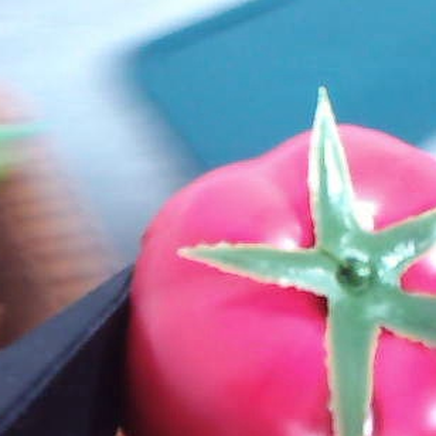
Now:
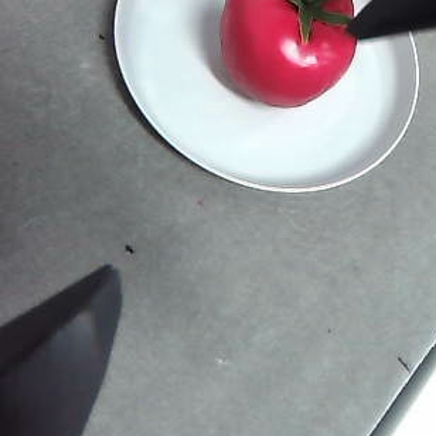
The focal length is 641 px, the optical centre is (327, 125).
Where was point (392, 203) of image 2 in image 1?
out of view
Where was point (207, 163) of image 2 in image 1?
out of view
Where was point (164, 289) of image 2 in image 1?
out of view
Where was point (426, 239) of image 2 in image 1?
out of view
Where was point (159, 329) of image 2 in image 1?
out of view
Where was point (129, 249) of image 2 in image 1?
out of view
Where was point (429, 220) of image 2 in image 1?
out of view
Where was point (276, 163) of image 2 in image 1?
out of view
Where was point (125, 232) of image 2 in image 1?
out of view
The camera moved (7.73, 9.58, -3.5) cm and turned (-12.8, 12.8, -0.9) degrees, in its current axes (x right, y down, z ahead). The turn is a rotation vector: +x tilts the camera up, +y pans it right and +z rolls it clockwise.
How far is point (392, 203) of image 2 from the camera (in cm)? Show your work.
Match in image 1: out of view, so can't triangulate
Estimated depth ≈ 39.0 cm
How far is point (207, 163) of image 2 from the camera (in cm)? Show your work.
Match in image 1: out of view, so can't triangulate
Estimated depth ≈ 35.0 cm
